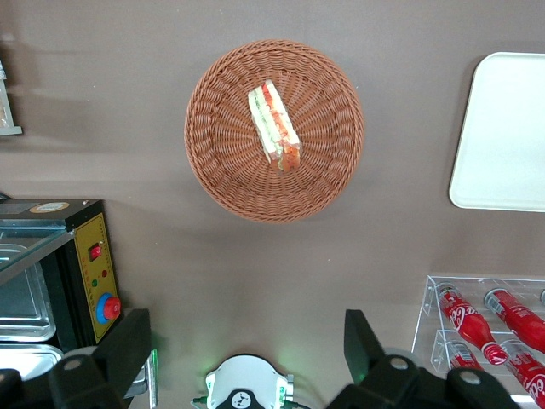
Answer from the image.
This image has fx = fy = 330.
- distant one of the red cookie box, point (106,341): no red cookie box visible
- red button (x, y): (104,273)
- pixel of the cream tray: (507,136)
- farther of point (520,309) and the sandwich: point (520,309)
